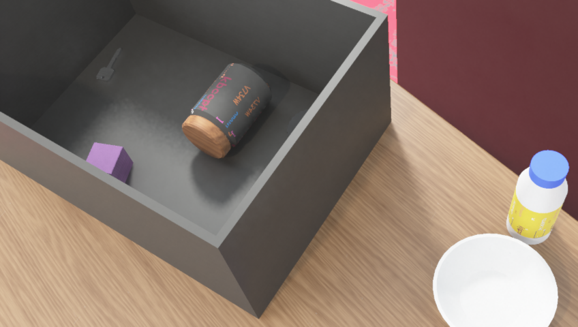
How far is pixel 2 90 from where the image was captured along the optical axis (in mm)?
763

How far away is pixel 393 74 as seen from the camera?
1629mm

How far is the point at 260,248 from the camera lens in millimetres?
589

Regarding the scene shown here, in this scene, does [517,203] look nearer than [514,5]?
Yes

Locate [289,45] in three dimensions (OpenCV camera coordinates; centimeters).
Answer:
(0.0, -12.6, 73.8)

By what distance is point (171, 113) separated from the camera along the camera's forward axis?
2.632 ft

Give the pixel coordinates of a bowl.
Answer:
[494, 284]

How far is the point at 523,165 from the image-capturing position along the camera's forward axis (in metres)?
1.37

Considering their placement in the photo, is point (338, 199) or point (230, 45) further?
point (230, 45)

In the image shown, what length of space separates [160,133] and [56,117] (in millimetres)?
137

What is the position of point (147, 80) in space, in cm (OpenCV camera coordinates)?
(-17.2, -10.0, 83.3)

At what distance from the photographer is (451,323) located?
23.71 inches

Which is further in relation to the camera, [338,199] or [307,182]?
[338,199]

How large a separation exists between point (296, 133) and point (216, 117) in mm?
177

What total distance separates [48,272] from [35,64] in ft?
0.79

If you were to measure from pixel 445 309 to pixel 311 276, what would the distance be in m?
0.13

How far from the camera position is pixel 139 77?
838 mm

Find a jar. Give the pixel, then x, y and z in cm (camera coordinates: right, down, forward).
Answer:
[227,110], at (-6.5, -5.6, 72.1)

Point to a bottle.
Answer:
(538,197)

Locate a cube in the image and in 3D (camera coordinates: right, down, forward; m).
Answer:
[111, 160], at (-0.191, -0.003, 0.737)

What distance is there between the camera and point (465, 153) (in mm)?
722
